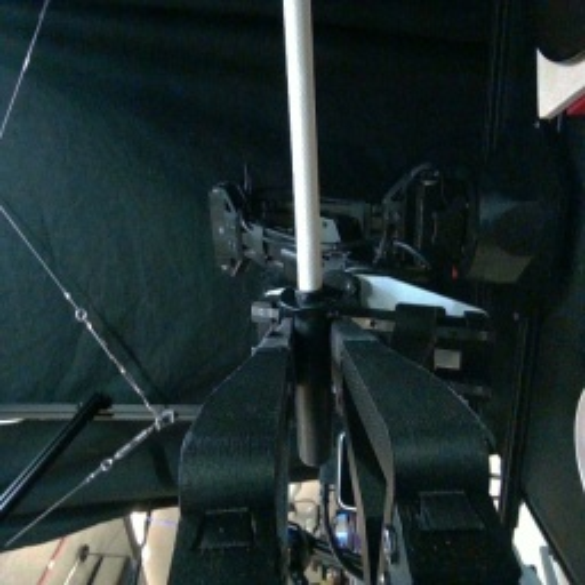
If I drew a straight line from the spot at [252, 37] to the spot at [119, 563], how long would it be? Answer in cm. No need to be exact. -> 292 cm
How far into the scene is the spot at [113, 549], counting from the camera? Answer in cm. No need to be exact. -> 257 cm
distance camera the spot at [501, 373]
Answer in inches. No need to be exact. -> 19 in
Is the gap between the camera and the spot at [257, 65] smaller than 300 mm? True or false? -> false
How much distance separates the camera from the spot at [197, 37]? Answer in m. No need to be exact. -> 0.58 m
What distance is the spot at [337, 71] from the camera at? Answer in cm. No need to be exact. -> 58 cm
